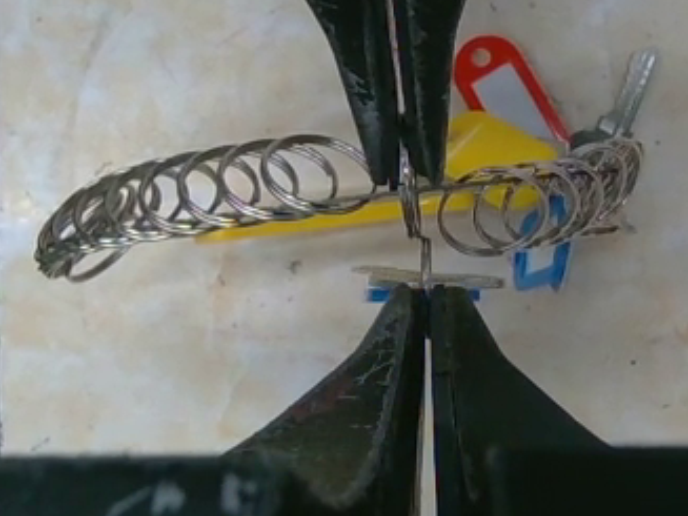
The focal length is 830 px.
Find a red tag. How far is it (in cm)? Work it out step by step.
Location: (491, 70)
Edge pixels: (470, 40), (528, 133)
Span in pixels = √((528 − 470)² + (133 − 40)²) = 110 px
Actual span ≈ 3.3 cm
Distance from the camera = focal length × actual span / span in pixels = 830 × 3.3 / 110 = 24.9 cm
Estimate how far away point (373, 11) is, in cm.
11.9
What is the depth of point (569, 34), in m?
0.26
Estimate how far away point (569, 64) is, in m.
0.26
